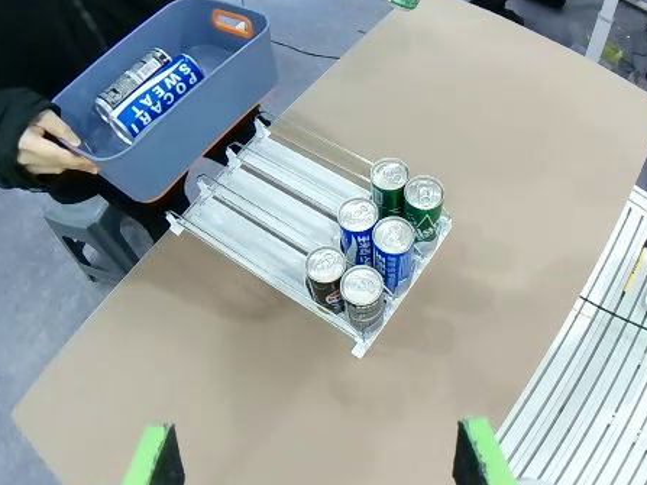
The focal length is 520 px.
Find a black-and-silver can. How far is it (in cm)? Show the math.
Pixel: (364, 287)
Opposite edges: (343, 298), (384, 298)
Size in the image = 384 - 343 = 41 px
Real size: about 4.9 cm
Distance from the camera = focal length * real size / size in the image = 520 * 4.9 / 41 = 62.1 cm
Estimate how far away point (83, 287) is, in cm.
184.4
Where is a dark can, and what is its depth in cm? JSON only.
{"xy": [324, 265], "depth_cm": 64.1}
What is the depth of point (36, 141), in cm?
56.3
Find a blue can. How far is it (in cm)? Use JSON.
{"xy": [158, 94], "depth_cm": 62.3}
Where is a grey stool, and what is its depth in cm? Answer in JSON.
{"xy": [90, 222], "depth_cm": 144.5}
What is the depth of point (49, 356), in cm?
173.5
